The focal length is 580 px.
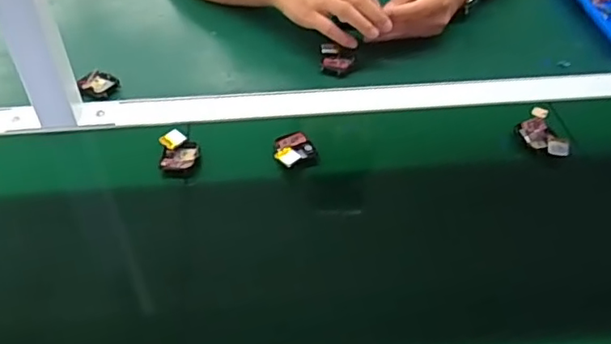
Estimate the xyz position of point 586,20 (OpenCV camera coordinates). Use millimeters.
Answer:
(374, -201, 789)

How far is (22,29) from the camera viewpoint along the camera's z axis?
21.88 inches

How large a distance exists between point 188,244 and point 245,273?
0.341 ft

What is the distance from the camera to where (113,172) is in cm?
70.5

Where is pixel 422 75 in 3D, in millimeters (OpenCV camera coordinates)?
(159, -130, 797)

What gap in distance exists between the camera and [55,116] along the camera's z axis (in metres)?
0.618

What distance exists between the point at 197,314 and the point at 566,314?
0.535m

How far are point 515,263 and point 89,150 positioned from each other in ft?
1.743

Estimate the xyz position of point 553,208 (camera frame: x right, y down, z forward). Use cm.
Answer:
(26.7, 4.0, 62.8)

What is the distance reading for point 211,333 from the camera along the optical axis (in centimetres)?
91.5

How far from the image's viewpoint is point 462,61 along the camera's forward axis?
2.551 feet

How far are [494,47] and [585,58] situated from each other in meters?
0.113

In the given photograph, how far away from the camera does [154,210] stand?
0.878 meters

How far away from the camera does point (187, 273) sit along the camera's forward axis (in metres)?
0.901

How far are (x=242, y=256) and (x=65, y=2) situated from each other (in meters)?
0.455

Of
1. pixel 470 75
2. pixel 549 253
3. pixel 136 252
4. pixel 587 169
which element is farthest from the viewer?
pixel 136 252

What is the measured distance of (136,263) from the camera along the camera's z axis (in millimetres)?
865

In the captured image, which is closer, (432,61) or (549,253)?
(549,253)

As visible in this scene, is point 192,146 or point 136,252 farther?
point 136,252

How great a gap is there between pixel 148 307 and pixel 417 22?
563 mm

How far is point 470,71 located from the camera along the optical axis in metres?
0.770

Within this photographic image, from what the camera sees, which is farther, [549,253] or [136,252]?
[136,252]

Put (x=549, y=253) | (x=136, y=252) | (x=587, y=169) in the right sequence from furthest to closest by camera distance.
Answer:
1. (x=136, y=252)
2. (x=549, y=253)
3. (x=587, y=169)
